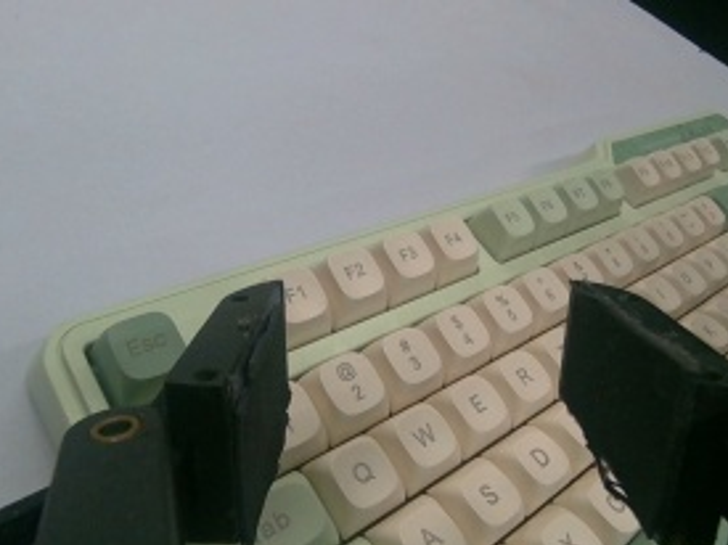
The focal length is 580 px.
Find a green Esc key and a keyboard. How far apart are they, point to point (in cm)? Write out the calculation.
Green Esc key: pixel (136, 350), depth ≈ 12.0 cm
Keyboard: pixel (443, 522), depth ≈ 12.3 cm
Gap in the image plane ≈ 7.4 cm
Depth gap = 12.3 - 12.0 = 0.3 cm
Total distance = sqrt(gap in the image plane^2 + depth gap^2) = sqrt(7.4^2 + 0.3^2) = 7.4 cm
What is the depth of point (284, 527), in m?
0.112
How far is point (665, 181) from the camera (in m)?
0.240
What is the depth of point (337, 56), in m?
0.310
